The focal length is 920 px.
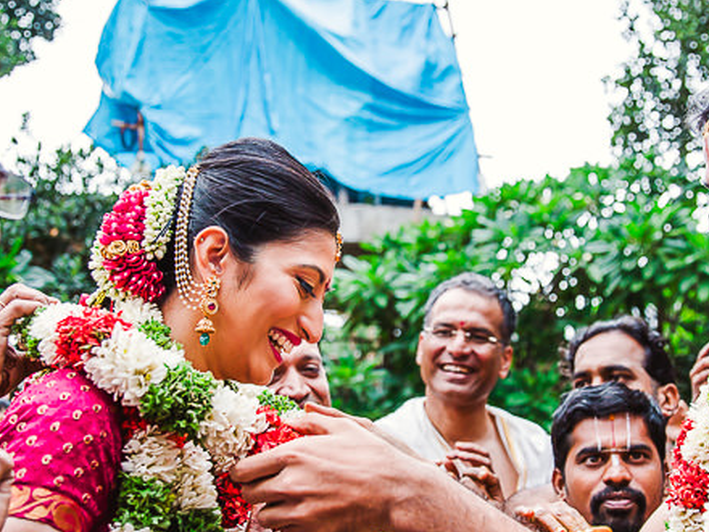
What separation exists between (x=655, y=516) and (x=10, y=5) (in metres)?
16.1

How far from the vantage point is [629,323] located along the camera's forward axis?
5.99 metres

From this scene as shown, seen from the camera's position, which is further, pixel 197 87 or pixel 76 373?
pixel 197 87

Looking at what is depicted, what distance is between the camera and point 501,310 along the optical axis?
627 cm

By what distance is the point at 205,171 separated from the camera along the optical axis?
3084 millimetres

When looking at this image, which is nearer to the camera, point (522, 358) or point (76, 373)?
point (76, 373)

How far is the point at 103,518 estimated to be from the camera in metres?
2.46

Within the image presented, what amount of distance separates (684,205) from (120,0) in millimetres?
8478

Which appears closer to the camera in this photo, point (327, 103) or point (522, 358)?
point (522, 358)

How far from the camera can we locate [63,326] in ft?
8.76

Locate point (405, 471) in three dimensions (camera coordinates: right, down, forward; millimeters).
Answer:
(138, 555, 2460)

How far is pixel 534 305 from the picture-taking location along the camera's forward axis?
26.5 feet

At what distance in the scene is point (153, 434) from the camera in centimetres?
255

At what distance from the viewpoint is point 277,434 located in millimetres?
2649

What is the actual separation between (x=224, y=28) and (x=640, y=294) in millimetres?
7488

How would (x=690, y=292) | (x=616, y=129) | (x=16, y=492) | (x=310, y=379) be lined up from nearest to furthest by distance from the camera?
(x=16, y=492) → (x=310, y=379) → (x=690, y=292) → (x=616, y=129)

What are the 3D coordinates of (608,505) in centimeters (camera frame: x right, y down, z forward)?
(125, 117, 441)

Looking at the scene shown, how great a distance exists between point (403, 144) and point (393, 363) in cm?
524

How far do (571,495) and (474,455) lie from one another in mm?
847

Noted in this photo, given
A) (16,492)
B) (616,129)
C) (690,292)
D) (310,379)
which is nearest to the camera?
(16,492)

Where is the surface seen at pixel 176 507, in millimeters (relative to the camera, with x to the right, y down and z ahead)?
(-498, 679, 2596)

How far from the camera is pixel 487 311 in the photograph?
6161mm

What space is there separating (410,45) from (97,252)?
1095cm
